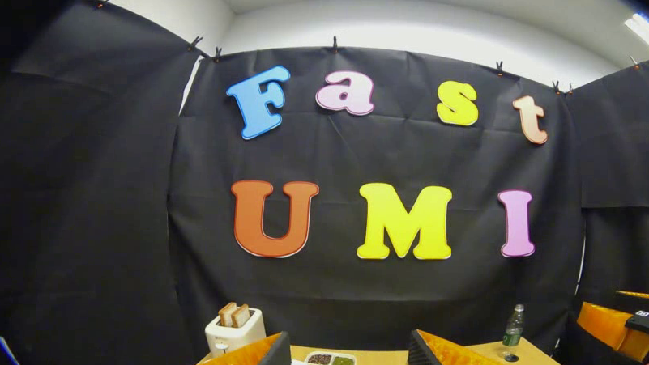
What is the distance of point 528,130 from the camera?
31.97 inches

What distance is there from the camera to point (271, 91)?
3.134 feet

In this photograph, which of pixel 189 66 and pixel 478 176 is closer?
pixel 478 176

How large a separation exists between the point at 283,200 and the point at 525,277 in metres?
0.989

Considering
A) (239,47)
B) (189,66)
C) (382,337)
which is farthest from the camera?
(239,47)

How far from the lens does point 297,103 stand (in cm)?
94.7

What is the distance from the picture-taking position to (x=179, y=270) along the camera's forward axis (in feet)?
2.651

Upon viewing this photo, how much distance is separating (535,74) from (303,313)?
170.2 cm

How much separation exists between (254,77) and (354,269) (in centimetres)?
93.2

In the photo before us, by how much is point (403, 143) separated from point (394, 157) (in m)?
0.067

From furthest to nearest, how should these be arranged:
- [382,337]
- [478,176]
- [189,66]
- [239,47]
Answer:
[239,47] → [189,66] → [478,176] → [382,337]

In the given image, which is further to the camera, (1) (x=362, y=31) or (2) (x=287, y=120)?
(1) (x=362, y=31)

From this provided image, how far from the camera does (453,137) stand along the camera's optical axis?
0.853 meters

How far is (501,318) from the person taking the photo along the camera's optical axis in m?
0.688

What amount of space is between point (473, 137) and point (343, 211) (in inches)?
22.83

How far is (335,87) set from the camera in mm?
938

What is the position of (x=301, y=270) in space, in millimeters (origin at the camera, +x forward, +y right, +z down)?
(811, -82, 329)

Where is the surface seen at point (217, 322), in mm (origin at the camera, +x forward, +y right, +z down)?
(557, -307, 406)

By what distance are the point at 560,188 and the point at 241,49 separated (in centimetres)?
156.7

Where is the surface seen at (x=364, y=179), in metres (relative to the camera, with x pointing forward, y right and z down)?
(0.878, 0.135, -0.014)

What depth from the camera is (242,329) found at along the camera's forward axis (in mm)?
532

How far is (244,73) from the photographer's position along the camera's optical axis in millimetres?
979

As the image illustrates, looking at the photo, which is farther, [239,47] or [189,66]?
[239,47]
